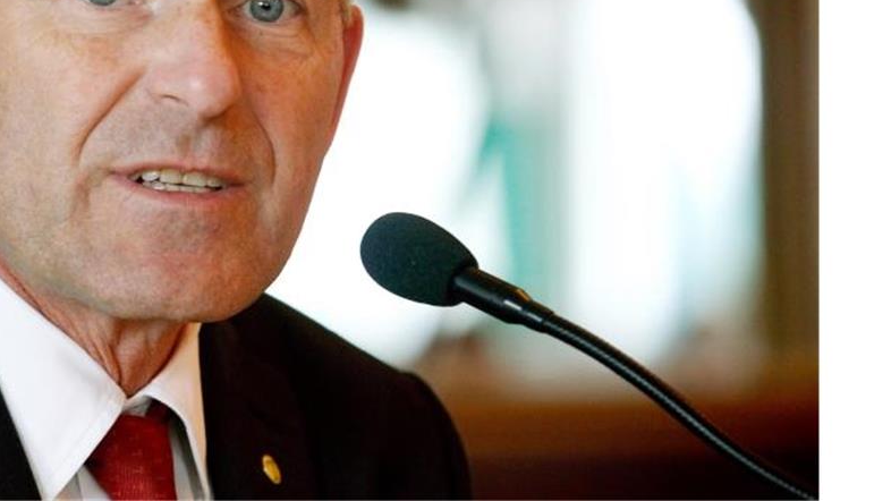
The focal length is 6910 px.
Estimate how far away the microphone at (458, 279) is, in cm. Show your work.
Edges: (361, 264), (817, 497)
True size across the line of sight: about 17.7 cm
Size in pixels = sqrt((817 - 361)^2 + (497 - 264)^2) = 512 px
Distance from the camera = focal length * true size / size in pixels = 6910 * 17.7 / 512 = 238.9 cm
